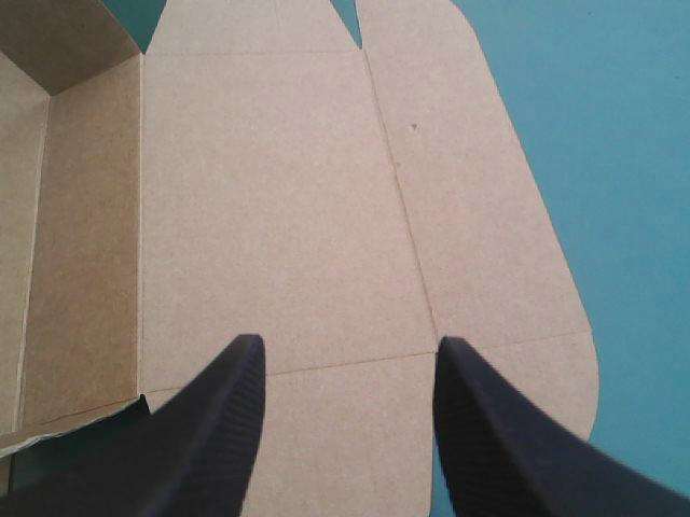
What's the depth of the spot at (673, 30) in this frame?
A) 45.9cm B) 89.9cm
A
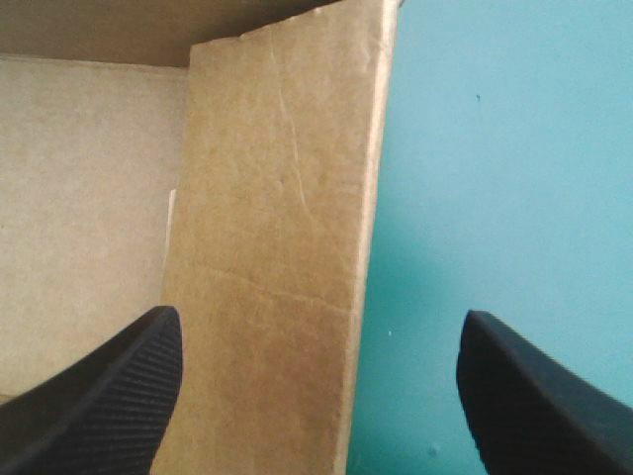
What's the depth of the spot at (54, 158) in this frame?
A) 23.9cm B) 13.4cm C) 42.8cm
A
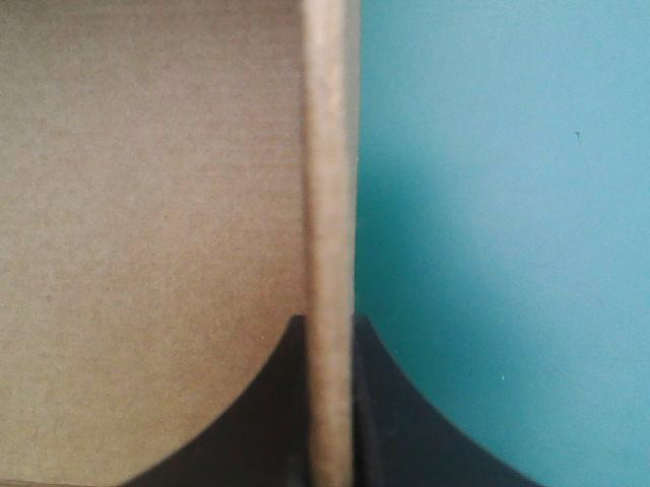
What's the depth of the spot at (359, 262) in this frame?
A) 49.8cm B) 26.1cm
B
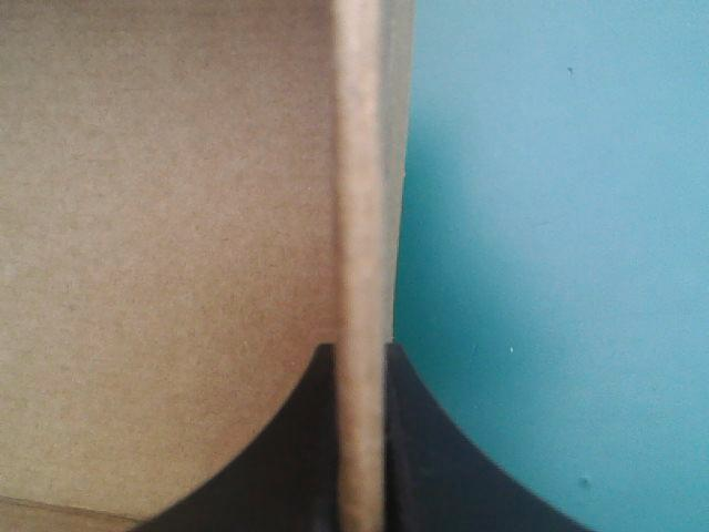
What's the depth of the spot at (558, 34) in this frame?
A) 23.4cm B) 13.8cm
A
